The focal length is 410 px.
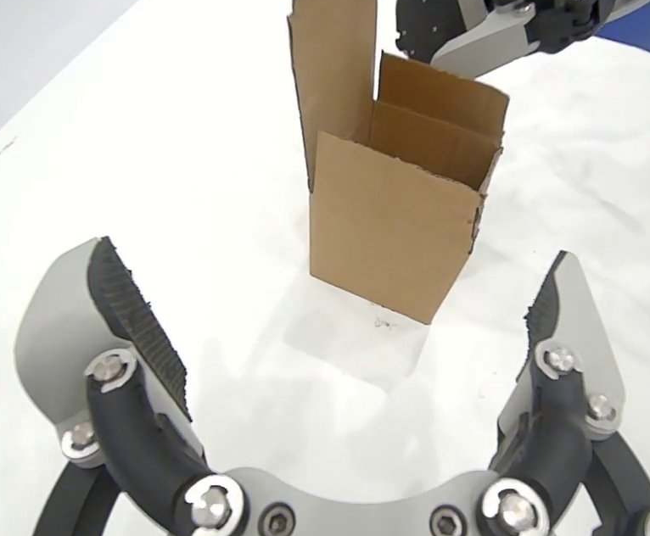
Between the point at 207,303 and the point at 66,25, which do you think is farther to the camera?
the point at 66,25

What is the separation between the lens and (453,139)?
0.21 m

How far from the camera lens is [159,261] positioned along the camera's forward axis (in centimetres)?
26.2

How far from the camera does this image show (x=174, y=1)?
41.8 centimetres

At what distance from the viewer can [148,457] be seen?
0.224 feet

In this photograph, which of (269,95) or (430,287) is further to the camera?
(269,95)

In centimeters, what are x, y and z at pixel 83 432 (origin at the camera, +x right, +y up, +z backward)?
(-4.5, -3.1, -8.0)

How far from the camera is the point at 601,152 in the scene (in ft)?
1.08

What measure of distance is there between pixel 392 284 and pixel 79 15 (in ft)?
6.55

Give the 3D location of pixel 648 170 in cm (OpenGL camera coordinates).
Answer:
(28.1, 8.4, -32.0)

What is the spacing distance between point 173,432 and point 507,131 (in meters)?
0.35

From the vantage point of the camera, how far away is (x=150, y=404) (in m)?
0.08

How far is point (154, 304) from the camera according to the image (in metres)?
0.25

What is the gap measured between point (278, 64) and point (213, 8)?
12.0cm

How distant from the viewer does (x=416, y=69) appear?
0.19 meters

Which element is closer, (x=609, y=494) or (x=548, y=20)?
(x=609, y=494)

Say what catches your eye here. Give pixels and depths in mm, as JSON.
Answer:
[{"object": "brown carton", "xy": [392, 219], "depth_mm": 187}, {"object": "tabletop", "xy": [87, 139], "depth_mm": 313}]
